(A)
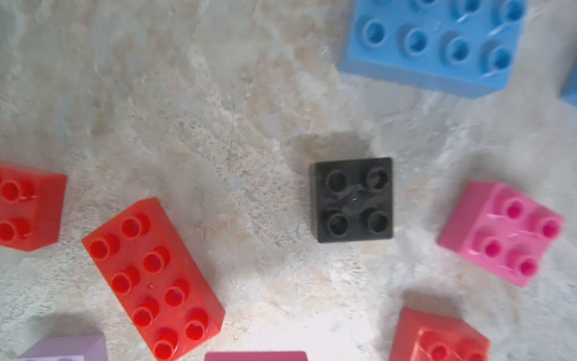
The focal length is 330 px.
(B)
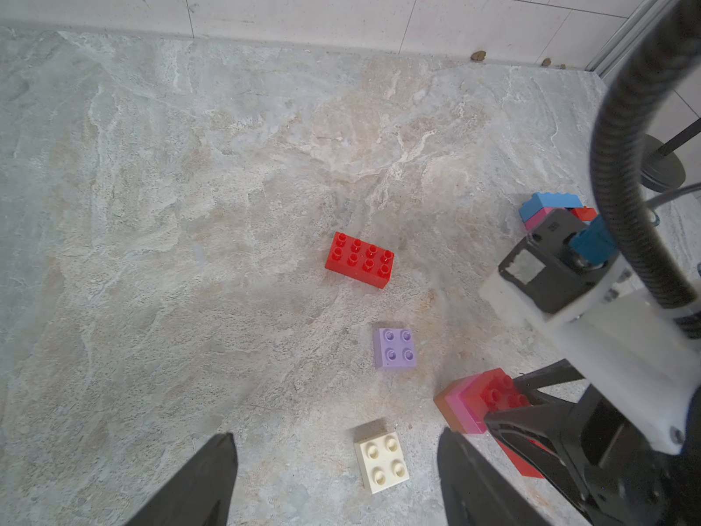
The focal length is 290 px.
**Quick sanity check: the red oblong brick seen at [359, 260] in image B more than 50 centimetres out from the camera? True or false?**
false

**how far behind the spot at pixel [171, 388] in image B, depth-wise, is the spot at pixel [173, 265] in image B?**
4.0 centimetres more distance.

